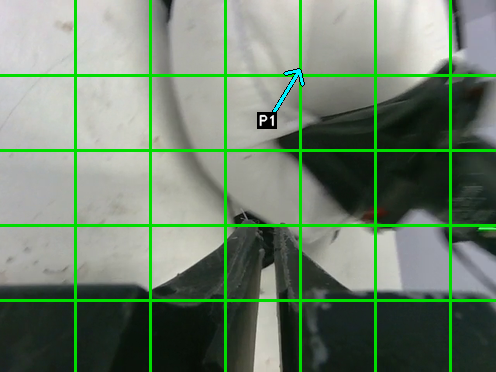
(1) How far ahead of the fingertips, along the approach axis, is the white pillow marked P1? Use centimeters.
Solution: 12.7 cm
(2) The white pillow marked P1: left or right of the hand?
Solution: right
